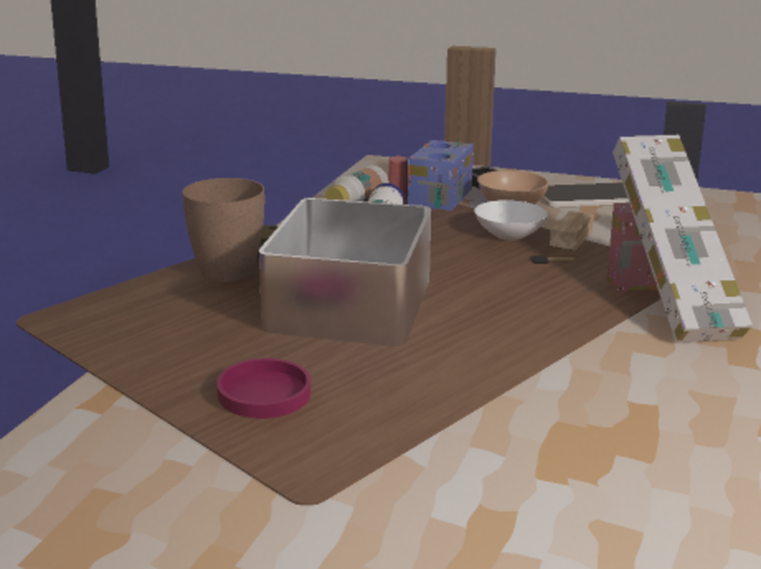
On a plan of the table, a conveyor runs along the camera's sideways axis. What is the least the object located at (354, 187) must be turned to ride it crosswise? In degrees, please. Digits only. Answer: 34
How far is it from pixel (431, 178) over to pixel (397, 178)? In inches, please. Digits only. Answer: 2.1
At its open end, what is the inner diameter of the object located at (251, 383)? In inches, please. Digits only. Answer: 2.8
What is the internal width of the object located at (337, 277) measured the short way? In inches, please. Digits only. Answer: 5.3
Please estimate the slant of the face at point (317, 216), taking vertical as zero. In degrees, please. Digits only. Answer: 0
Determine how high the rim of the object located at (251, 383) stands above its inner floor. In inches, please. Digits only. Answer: 0.4
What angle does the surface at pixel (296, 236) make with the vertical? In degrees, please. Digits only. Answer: 0
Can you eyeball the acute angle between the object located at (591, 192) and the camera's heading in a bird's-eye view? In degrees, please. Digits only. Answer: 81
